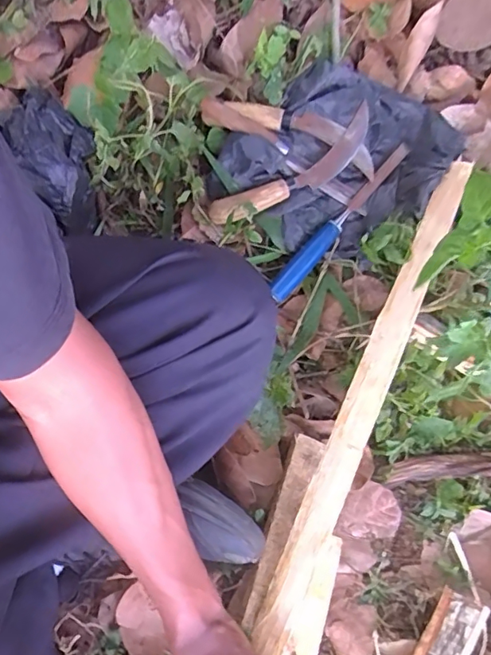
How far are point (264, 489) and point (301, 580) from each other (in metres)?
0.097

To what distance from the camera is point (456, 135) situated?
0.647 metres

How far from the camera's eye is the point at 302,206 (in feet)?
2.016

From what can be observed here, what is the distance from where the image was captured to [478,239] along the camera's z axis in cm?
43.6

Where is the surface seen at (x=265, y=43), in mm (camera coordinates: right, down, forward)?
(15, -271, 555)

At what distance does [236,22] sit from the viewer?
0.668 metres

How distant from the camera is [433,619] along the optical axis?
1.629 feet

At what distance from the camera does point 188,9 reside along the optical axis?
63.4 cm

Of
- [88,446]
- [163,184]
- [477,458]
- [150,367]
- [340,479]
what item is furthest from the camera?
[163,184]

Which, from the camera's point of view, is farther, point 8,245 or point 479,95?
point 479,95

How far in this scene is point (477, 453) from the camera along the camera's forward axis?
1.891 ft

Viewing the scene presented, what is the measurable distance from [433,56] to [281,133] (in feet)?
0.760

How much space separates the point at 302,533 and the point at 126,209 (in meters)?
0.407

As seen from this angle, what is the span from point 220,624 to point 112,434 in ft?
0.669

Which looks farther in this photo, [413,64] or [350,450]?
[413,64]

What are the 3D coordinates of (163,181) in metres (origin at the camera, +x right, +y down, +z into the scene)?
(-0.098, -0.166, 0.628)

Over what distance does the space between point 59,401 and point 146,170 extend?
36.8 centimetres

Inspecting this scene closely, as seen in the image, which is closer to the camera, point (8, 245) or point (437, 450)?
point (8, 245)

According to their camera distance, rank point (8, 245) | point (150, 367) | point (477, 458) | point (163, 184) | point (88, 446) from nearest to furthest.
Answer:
point (8, 245) → point (88, 446) → point (150, 367) → point (477, 458) → point (163, 184)

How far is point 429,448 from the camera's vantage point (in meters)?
0.583

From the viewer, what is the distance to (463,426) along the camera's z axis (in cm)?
57.4

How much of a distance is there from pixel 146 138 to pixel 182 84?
3.35 inches

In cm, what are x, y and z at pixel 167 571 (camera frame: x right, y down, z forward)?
(-5.9, 18.5, 37.0)
